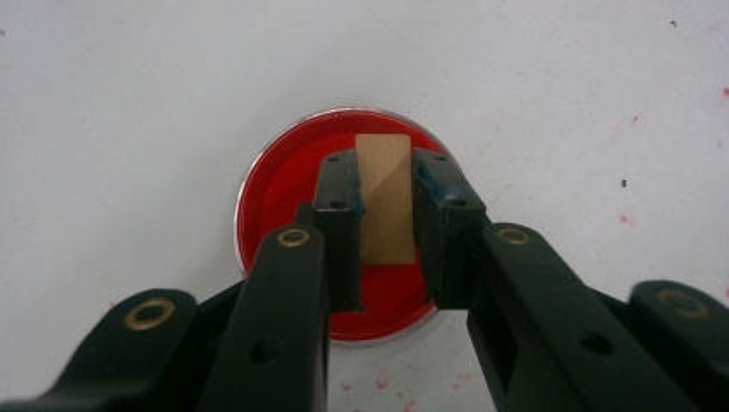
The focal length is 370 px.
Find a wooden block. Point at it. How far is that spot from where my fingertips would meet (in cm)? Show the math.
Where the fingertips would meet: pixel (381, 190), depth ≈ 10.8 cm
Wooden block: pixel (384, 150), depth ≈ 10.8 cm
Ahead = object depth - fingertip depth = 10.8 - 10.8 = 0.0 cm
Right of the fingertips ≈ 0.1 cm
Down from the fingertips ≈ -1.2 cm
Distance = √(ahead² + right² + down²) = √(0.0² + 0.1² + (-1.2)²) = 1.2 cm
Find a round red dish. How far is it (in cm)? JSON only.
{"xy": [279, 184], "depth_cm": 12.9}
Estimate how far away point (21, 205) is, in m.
0.148
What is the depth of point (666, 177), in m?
0.132
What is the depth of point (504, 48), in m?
0.143
